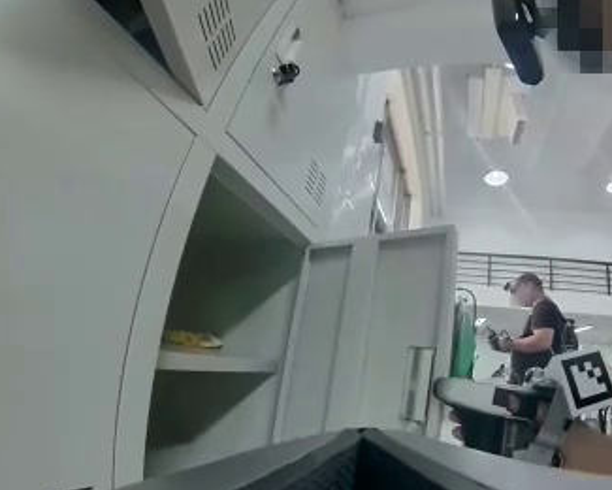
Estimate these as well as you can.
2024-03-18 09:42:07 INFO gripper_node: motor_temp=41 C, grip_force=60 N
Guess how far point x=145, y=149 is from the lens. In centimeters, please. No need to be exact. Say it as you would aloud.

twenty-three centimetres

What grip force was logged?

The logged grip force was 60 N.

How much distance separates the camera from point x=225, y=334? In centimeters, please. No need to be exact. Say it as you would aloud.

fifty-seven centimetres

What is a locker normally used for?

It is used for storing belongings securely.

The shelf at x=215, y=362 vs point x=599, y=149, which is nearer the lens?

the shelf at x=215, y=362

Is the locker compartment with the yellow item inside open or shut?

Open

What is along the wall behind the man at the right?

A dark metal railing

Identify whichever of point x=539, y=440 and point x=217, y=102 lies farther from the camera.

point x=217, y=102

